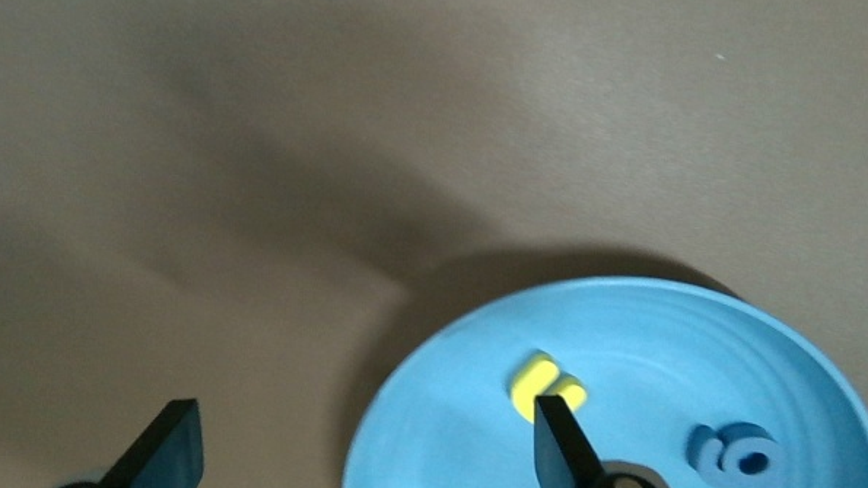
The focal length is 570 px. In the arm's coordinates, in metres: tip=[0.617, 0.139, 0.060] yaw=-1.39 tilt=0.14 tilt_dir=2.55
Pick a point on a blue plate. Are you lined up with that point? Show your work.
Blue plate: pixel (683, 364)
Going straight down, the gripper lands at: (392, 316)
Offset right in the picture ≈ 0.111 m
Offset up in the picture ≈ -0.015 m
Picture right, in the arm's axes = (cos(yaw), sin(yaw)) = (cos(-1.39), sin(-1.39)) = (0.180, -0.984)
Picture up, in the arm's axes = (-sin(yaw), cos(yaw)) = (0.984, 0.180)
Move = offset right · picture right + offset up · picture up = 0.111 · (0.180, -0.984) + (-0.015) · (0.984, 0.180) = (0.005, -0.112) m
Goal = tip + move = (0.617, 0.139) + (0.005, -0.112) = (0.622, 0.027) m
Distance to move = √(0.005² + (-0.112)²) = 0.112 m
Lined up (within 0.02 m)? 0.112 ≥ 0.02, so no
